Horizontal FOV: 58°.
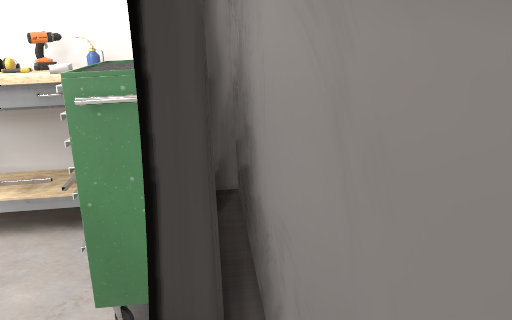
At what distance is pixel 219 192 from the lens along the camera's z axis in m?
3.241

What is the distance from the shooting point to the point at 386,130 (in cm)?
42.1

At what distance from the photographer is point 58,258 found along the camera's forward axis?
2.362 metres

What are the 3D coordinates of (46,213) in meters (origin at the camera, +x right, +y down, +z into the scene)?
(-1.347, 0.344, 2.984)

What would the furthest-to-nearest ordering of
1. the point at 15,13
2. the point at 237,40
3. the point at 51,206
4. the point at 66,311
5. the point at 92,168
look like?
the point at 15,13 → the point at 51,206 → the point at 237,40 → the point at 66,311 → the point at 92,168

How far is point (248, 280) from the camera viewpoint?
6.814 feet

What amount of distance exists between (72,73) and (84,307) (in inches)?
39.47

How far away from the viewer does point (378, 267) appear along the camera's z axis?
0.467 m

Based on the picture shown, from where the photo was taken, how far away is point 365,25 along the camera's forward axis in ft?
1.500

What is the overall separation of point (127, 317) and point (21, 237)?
125.3cm

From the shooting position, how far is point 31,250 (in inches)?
97.06

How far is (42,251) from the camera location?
2448 mm

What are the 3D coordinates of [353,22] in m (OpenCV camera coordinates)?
(0.104, -0.146, 0.494)

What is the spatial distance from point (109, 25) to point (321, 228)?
262.1cm

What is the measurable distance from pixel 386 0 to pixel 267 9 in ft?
2.611

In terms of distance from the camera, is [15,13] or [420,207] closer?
[420,207]

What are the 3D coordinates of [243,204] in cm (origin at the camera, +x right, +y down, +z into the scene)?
(-7.5, 26.6, 277.8)

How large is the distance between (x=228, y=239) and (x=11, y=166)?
1.644m

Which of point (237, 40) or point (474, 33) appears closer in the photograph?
point (474, 33)

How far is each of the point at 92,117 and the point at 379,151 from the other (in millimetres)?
1255

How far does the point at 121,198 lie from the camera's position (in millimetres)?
1589

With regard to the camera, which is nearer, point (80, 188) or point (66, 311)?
point (80, 188)

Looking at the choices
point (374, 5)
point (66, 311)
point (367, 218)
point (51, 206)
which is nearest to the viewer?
point (374, 5)
